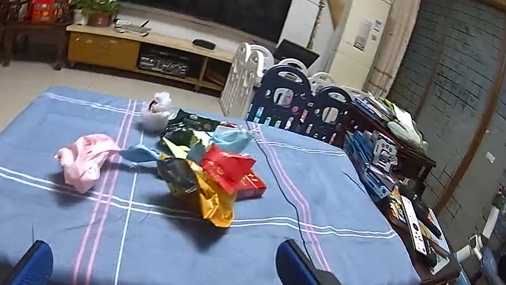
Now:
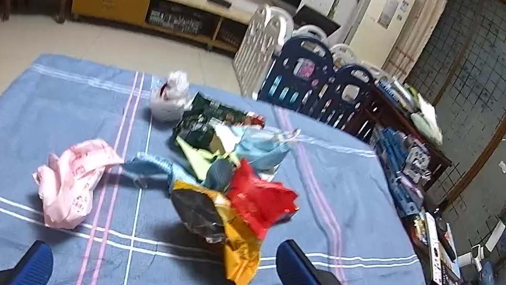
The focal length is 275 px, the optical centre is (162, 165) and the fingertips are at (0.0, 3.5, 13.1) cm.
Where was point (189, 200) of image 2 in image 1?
[171, 166]
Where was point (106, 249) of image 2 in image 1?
[110, 207]
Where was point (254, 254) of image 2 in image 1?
[224, 202]
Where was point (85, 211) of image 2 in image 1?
[95, 177]
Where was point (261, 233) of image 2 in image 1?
[229, 190]
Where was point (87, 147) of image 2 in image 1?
[95, 137]
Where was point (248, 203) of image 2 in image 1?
[216, 167]
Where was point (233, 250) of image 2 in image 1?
[207, 199]
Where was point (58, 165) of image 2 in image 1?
[75, 145]
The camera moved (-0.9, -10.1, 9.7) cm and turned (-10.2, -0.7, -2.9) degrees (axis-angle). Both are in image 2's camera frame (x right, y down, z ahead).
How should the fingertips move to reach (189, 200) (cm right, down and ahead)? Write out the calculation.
Same point in image 1: (171, 166)
Lens distortion: small
Corrected for the turn = (171, 166) rotated by (10.2, 0.7, 2.9) degrees = (176, 117)
Disparity in y = 117 - 200 = -83 px
Pixels from centre = 117 - 165 = -48 px
Depth = (focal length · move down - pixels from centre · move ahead) / disparity = (275 · (-10.1) - (-48) · 9.7) / (-83) = (-2777.5 - (-465.6)) / (-83) = -2311.9 / (-83) = 27.9 cm
Right of the camera = (x - centre x) · depth / focal length = (189 - 162) · 27.9 / 275 = 2.7 cm
Down from the camera = (y - centre y) · depth / focal length = (200 - 165) · 27.9 / 275 = 3.6 cm
Offset = (right, down, depth) - fingertips = (2.7, 3.6, 27.9) - (0.0, 3.5, 13.1) = (2.7, 0.1, 14.8) cm
Between the fingers? no
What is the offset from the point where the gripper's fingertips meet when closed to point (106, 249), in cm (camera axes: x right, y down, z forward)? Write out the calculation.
Same point in image 1: (110, 207)
Lens distortion: small
Corrected for the turn = (110, 207) rotated by (10.2, 0.7, 2.9) degrees = (113, 155)
Disparity in y = 155 - 249 = -94 px
Pixels from centre = 155 - 165 = -10 px
Depth = (focal length · move down - pixels from centre · move ahead) / disparity = (275 · (-10.1) - (-10) · 9.7) / (-94) = (-2777.5 - (-97)) / (-94) = -2680.5 / (-94) = 28.5 cm
Right of the camera ≈ -6.1 cm
Down from the camera ≈ 9.1 cm
Offset = (right, down, depth) - fingertips = (-6.1, 9.1, 28.5) - (0.0, 3.5, 13.1) = (-6.1, 5.6, 15.4) cm
Between the fingers? no
